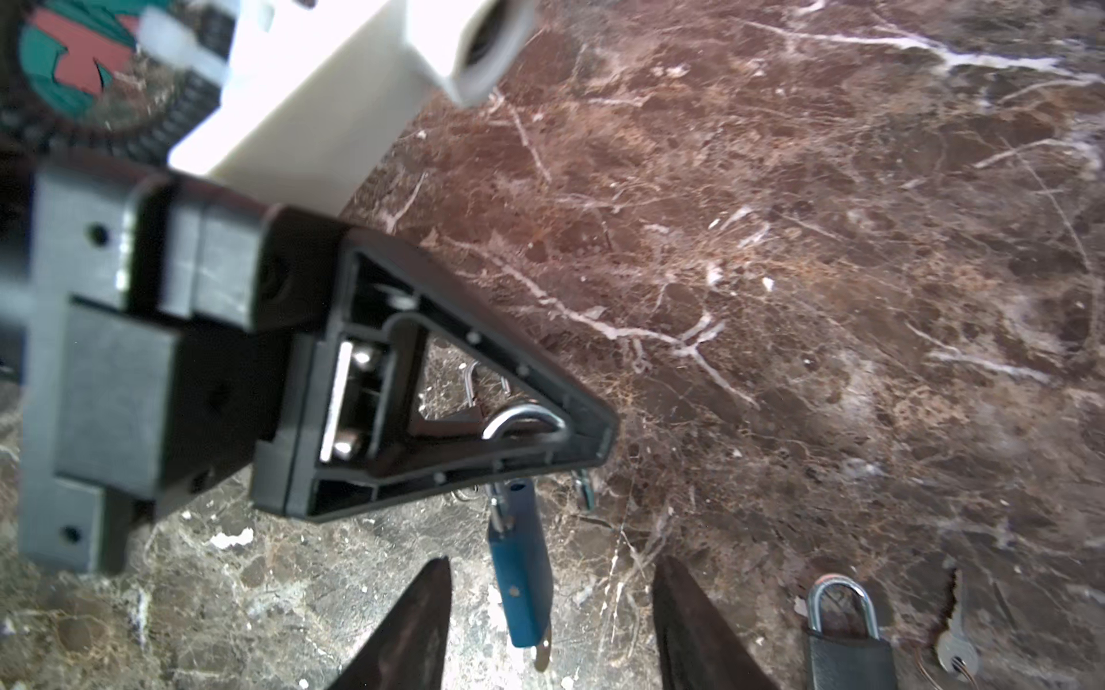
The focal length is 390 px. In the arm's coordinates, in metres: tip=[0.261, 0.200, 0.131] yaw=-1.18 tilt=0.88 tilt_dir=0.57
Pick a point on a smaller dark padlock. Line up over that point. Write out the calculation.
Smaller dark padlock: at (846, 664)
Where the gripper would land: (591, 552)
Gap right in the image ≈ 0.106 m
Gap up in the image ≈ -0.039 m
Image right, in the arm's axes = (cos(yaw), sin(yaw)) = (cos(-1.18), sin(-1.18)) = (0.381, -0.925)
Image up, in the arm's axes = (-sin(yaw), cos(yaw)) = (0.925, 0.381)
Move = gap right * image right + gap up * image up = 0.106 * (0.381, -0.925) + (-0.039) * (0.925, 0.381) = (0.004, -0.113) m
Goal = tip + move = (0.261, 0.200) + (0.004, -0.113) = (0.265, 0.087) m
Distance to move = sqrt(0.004^2 + (-0.113)^2) = 0.113 m
Lined up before the move (within 0.02 m)? 0.113 >= 0.02, so no
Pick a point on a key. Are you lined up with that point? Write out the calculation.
Key: at (957, 655)
Where the gripper would land: (591, 552)
Gap right in the image ≈ 0.153 m
Gap up in the image ≈ -0.036 m
Image right, in the arm's axes = (cos(yaw), sin(yaw)) = (cos(-1.18), sin(-1.18)) = (0.381, -0.925)
Image up, in the arm's axes = (-sin(yaw), cos(yaw)) = (0.925, 0.381)
Move = gap right * image right + gap up * image up = 0.153 * (0.381, -0.925) + (-0.036) * (0.925, 0.381) = (0.025, -0.155) m
Goal = tip + move = (0.261, 0.200) + (0.025, -0.155) = (0.286, 0.045) m
Distance to move = sqrt(0.025^2 + (-0.155)^2) = 0.157 m
Lined up (within 0.02 m)? 0.157 >= 0.02, so no
